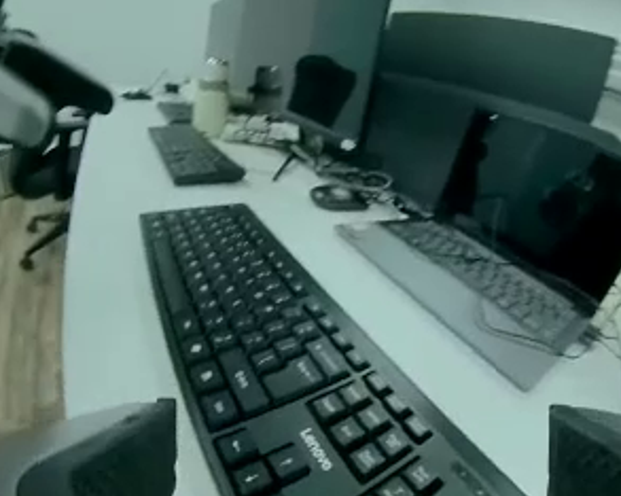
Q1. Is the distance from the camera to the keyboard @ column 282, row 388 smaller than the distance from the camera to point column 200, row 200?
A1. Yep.

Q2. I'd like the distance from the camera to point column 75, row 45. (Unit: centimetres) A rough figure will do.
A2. 199

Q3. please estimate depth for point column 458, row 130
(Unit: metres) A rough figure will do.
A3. 0.52

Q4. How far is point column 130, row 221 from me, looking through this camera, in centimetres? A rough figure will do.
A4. 38

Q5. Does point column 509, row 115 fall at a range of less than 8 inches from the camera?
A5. Nope.

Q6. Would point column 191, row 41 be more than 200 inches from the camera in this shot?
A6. Nope.

